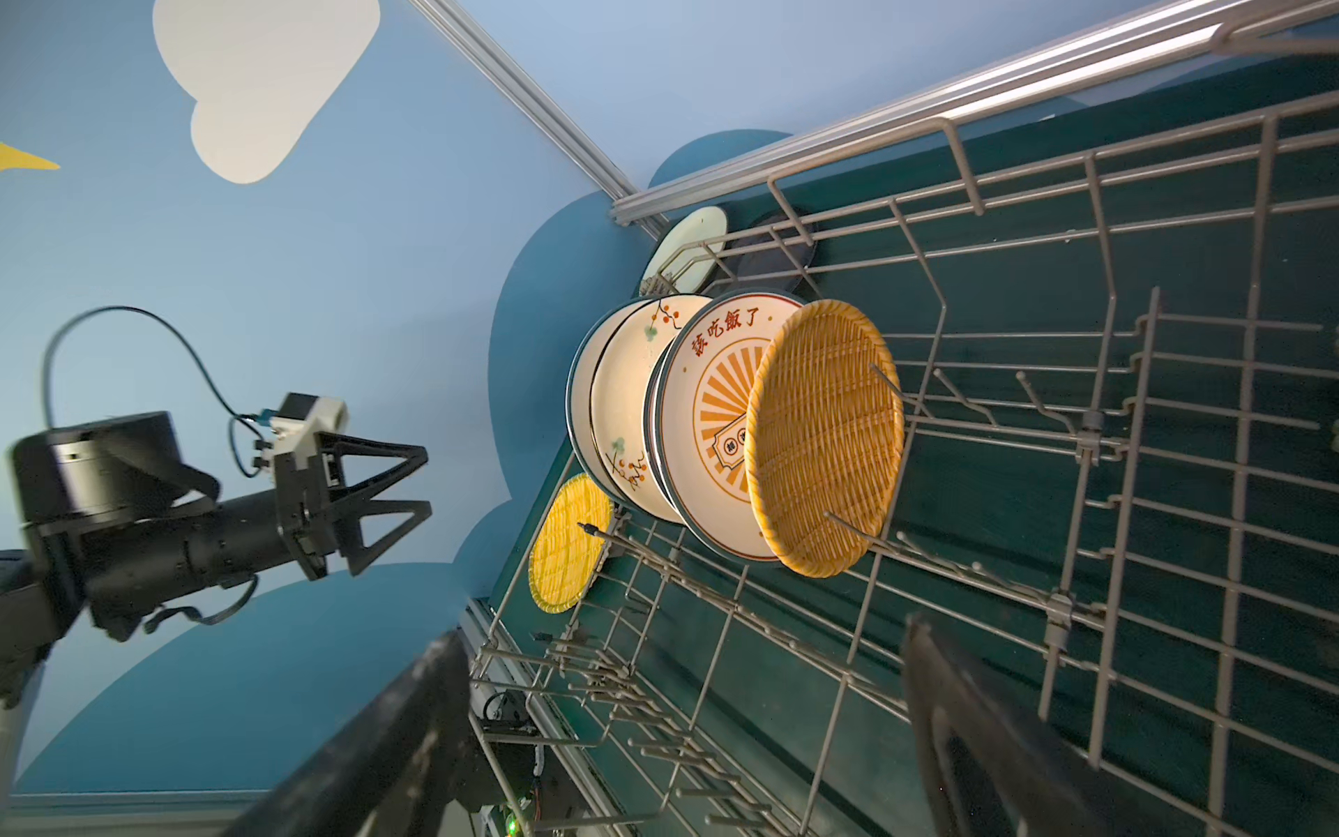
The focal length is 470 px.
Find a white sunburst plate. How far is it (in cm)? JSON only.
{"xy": [704, 379], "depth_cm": 36.0}
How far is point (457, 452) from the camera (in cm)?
76.2
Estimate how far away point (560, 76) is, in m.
0.722
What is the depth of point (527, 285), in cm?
80.8
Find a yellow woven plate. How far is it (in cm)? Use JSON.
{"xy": [825, 413], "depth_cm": 33.3}
